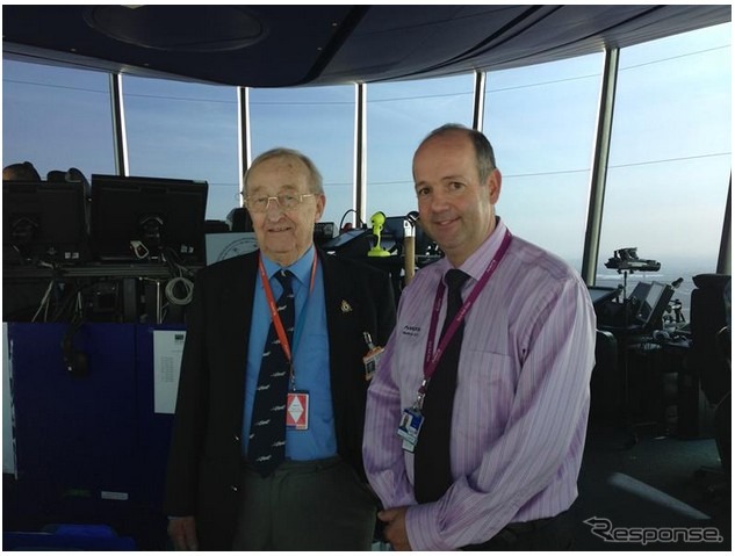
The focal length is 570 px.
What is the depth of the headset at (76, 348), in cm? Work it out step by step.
Endpoints: (71, 321), (78, 377)
Physical span ≈ 22.8 cm
Span in the image = √((78 - 71)² + (377 - 321)²) = 56 px
Depth = focal length × physical span / span in the image = 570 × 22.8 / 56 = 232.1 cm
